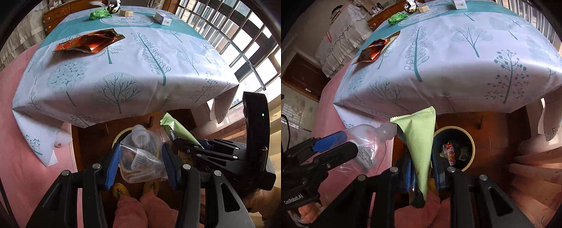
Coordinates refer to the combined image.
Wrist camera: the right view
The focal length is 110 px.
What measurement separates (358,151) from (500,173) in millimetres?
794

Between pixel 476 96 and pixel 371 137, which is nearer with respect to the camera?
pixel 371 137

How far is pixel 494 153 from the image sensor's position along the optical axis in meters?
0.579

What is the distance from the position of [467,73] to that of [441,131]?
0.437 m

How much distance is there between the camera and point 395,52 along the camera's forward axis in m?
0.183

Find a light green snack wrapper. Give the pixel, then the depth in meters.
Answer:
(419, 140), 0.104 meters

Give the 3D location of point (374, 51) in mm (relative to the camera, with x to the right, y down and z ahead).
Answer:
(-111, -162, 196)

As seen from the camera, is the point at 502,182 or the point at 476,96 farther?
the point at 502,182

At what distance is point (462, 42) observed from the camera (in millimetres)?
122

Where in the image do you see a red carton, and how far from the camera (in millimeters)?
(449, 154), 593 millimeters

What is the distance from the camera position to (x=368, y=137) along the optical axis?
127 mm

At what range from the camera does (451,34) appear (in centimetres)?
13.7

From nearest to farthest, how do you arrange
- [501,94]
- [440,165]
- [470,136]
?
[440,165], [501,94], [470,136]

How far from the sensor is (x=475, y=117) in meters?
0.700

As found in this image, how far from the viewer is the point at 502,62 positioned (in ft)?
0.304

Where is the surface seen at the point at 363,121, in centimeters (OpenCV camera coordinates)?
(-22.7, 0.3, 37.2)

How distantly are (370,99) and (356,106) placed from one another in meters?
0.083

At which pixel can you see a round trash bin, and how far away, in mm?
[470, 139], 453 mm

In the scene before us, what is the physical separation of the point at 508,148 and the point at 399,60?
0.791 metres

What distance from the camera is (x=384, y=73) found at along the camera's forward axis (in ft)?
0.559
